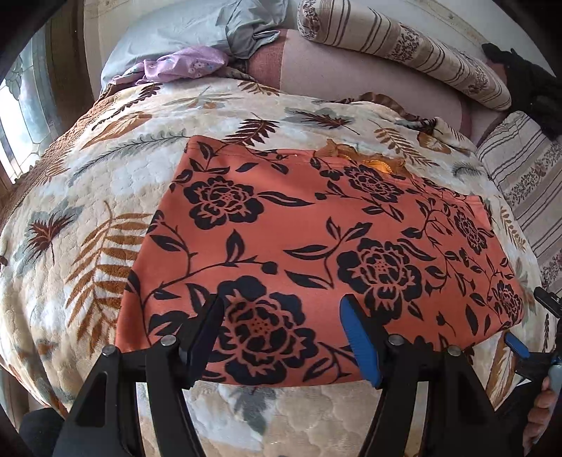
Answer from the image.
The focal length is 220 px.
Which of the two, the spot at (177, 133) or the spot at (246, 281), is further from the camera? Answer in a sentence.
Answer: The spot at (177, 133) lies farther out.
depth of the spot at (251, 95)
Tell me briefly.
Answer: Around 42.2 cm.
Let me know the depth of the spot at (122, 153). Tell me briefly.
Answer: Approximately 25.7 cm.
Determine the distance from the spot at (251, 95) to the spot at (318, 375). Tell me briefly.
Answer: Around 53.6 cm, point to point.
